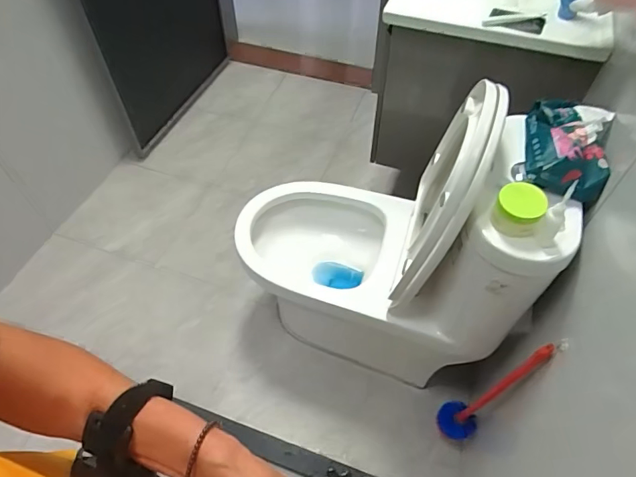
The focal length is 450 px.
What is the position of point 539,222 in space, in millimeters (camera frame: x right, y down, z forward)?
(338, -25, 693)

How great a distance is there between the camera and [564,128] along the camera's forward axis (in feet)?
2.61

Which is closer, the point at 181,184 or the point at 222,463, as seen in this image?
the point at 222,463

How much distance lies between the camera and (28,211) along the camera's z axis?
1.53m

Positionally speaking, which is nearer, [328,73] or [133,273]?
[133,273]

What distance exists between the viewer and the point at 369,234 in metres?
1.27

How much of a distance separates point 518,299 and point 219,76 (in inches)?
71.44

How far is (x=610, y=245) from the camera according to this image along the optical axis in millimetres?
739

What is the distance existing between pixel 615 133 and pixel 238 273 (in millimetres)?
1121

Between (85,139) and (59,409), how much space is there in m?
1.65

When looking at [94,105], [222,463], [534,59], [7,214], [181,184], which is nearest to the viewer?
[222,463]

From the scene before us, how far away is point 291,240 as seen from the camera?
130.5cm

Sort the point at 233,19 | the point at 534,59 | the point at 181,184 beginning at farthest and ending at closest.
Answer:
the point at 233,19 > the point at 181,184 > the point at 534,59

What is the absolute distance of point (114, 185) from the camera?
176.5cm

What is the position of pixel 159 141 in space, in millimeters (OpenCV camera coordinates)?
(-666, -406, 1904)

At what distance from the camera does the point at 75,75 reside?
1.53 m

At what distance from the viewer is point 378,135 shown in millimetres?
1428

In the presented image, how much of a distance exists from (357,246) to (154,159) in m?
1.06

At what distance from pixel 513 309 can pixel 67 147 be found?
1672mm

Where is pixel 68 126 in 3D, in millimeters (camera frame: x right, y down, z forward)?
(-919, -414, 1675)

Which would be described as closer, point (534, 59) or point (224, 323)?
point (534, 59)

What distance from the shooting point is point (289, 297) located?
107.5 centimetres

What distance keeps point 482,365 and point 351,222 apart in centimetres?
51.9
